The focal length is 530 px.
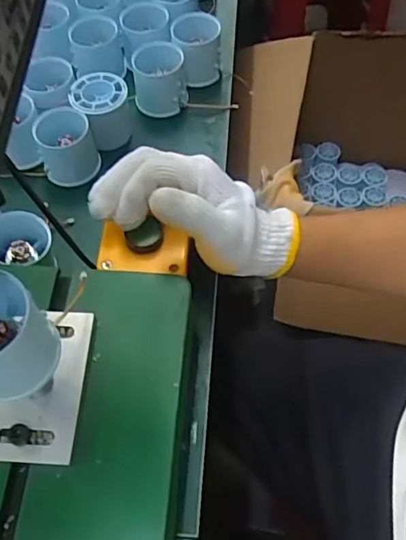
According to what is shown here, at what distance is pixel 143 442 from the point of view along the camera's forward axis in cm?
32.8

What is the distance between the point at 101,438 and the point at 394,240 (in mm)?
290

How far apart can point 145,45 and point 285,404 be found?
0.40m

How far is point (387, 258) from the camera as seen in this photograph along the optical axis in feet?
1.51

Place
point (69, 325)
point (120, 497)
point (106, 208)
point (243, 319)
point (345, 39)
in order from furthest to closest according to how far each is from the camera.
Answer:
point (345, 39)
point (243, 319)
point (106, 208)
point (69, 325)
point (120, 497)

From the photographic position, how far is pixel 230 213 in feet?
1.27

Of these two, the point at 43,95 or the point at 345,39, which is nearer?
the point at 43,95

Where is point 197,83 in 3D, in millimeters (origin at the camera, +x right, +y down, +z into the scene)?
(-6, -201, 580)

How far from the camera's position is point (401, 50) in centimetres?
119.8

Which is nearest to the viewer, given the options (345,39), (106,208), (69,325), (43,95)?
(69,325)

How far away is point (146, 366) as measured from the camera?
352 millimetres

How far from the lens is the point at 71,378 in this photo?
0.34 metres

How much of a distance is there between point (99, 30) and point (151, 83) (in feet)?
0.33

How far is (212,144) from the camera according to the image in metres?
0.54

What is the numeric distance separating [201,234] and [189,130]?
0.736ft

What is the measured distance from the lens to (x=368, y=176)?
4.239 feet

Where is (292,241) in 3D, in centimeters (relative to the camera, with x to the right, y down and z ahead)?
(7.1, -2.3, 42.7)

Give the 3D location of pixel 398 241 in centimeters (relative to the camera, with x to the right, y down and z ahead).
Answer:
(16.5, -2.4, 45.6)

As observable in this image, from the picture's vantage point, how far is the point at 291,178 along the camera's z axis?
88.7 cm

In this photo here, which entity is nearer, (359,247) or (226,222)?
(226,222)

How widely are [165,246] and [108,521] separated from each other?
7.59 inches

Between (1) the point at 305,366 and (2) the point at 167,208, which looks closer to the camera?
(2) the point at 167,208

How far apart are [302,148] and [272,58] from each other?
29.7 cm
